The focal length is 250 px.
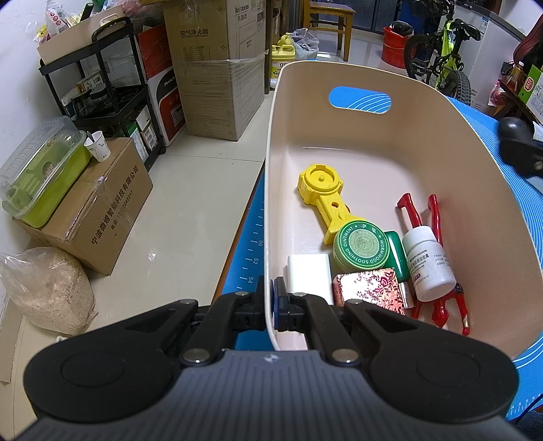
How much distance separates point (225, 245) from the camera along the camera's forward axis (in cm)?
73.7

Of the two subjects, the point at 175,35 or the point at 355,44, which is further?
the point at 355,44

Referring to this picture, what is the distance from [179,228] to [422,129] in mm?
709

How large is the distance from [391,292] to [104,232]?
0.723m

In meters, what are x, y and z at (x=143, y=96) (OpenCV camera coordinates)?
(-0.459, -0.427, 0.717)

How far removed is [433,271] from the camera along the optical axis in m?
0.168

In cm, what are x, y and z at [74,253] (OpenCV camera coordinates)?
(-56.2, 9.5, 53.7)

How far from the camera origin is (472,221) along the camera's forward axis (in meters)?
0.187

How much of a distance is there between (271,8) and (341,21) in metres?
1.062

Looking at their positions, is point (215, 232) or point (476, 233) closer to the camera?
point (476, 233)

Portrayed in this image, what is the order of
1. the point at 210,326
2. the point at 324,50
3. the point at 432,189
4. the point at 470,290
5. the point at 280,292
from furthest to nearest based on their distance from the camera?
the point at 324,50 > the point at 432,189 > the point at 470,290 > the point at 280,292 > the point at 210,326

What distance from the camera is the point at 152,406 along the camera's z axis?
1.46 inches

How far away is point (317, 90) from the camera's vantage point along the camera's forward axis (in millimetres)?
261

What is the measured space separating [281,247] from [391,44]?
209.5 cm

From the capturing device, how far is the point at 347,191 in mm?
279

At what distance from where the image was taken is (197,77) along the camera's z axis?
767 millimetres

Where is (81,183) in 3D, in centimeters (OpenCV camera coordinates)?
(-55.8, -10.5, 56.4)

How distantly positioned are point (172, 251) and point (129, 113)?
0.487 m

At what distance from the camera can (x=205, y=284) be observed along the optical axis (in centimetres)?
67.2

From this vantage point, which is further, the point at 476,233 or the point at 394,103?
the point at 394,103

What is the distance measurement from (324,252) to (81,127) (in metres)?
0.877

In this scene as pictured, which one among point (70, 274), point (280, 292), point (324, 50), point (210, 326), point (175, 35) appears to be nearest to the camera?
point (210, 326)

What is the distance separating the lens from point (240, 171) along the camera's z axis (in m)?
0.901
